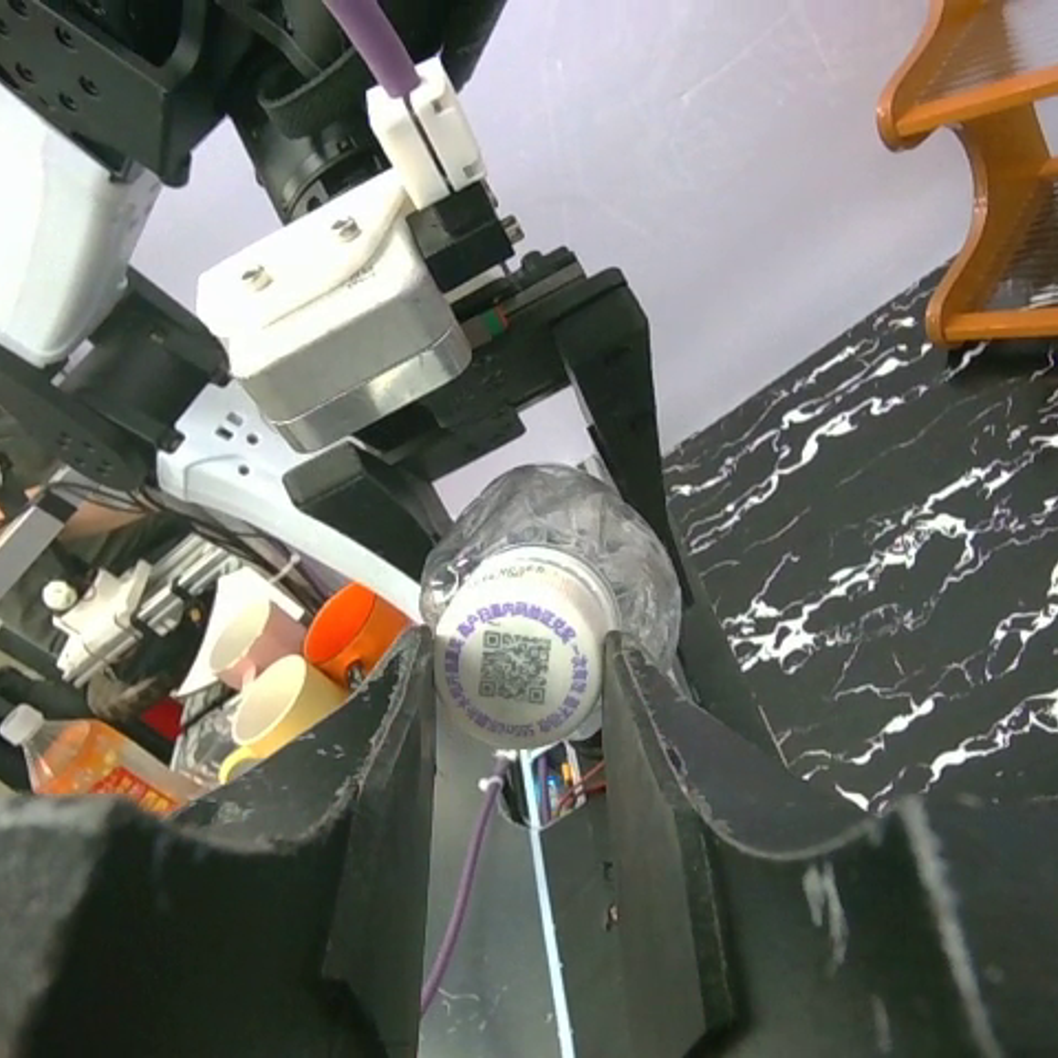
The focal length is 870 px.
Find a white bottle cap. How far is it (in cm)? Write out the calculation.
Location: (521, 629)
Edges: (497, 746), (547, 547)
Size in pixels = √((547 - 497)² + (746 - 547)²) = 205 px
Real size ≈ 3.6 cm
Distance = focal length × real size / size in pixels = 870 × 3.6 / 205 = 15.3 cm
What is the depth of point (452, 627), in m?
0.144
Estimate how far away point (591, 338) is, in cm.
21.4
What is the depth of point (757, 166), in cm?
68.1
